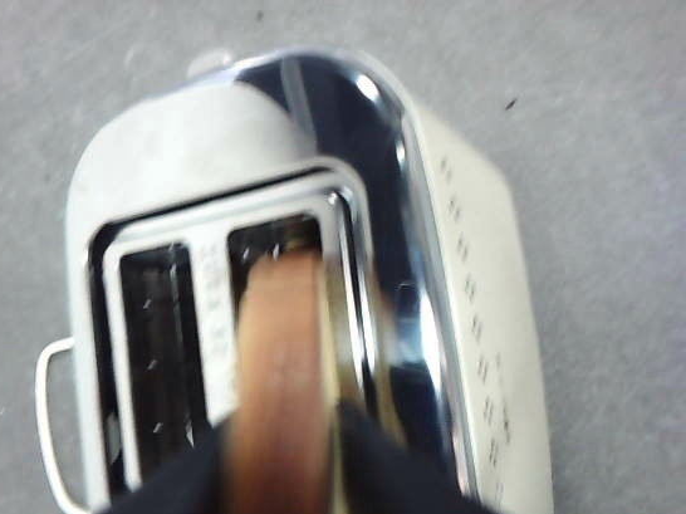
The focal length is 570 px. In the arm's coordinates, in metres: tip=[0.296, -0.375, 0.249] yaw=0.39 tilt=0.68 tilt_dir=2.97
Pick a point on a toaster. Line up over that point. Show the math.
Toaster: pixel (282, 151)
Going straight down, the gripper lands at: (392, 402)
Error right in the image ≈ -0.036 m
Error up in the image ≈ 0.076 m
Image right, in the arm's axes = (cos(yaw), sin(yaw)) = (cos(0.39), sin(0.39)) = (0.925, 0.380)
Image up, in the arm's axes = (-sin(yaw), cos(yaw)) = (-0.380, 0.925)
Move = error right × image right + error up × image up = -0.036 × (0.925, 0.380) + 0.076 × (-0.380, 0.925) = (-0.062, 0.057) m
New position = tip + move = (0.296, -0.375) + (-0.062, 0.057) = (0.234, -0.318) m
Distance to move = √((-0.062)² + 0.057²) = 0.084 m
Lined up to begin with (within 0.02 m)? 0.084 ≥ 0.02, so no
